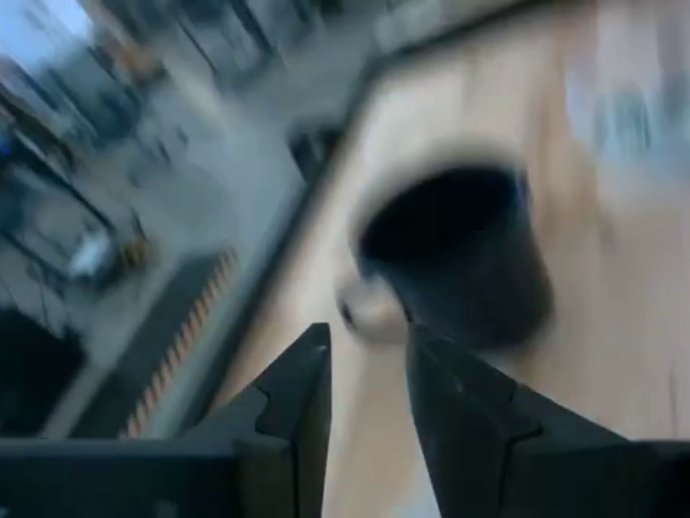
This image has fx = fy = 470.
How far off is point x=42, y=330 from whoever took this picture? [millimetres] Depth: 2086 millimetres.
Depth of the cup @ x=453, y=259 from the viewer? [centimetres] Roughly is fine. The camera is 22 centimetres from the cup @ x=453, y=259.
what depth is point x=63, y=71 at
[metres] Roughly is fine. I'd estimate 3.15 metres.
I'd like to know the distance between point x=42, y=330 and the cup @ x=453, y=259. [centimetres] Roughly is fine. Roughly 238 centimetres.
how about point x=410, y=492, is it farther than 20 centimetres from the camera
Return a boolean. True
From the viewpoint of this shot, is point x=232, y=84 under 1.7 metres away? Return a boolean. False
